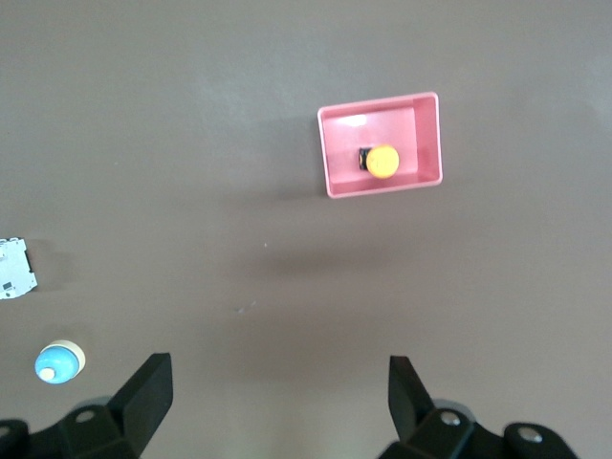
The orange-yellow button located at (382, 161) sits 442 millimetres from the camera.
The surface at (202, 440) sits 625 millimetres from the camera.
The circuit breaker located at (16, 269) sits 510 millimetres from the camera.
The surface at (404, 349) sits 592 millimetres from the camera.
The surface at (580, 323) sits 589 millimetres from the camera.
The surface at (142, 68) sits 484 millimetres from the camera.
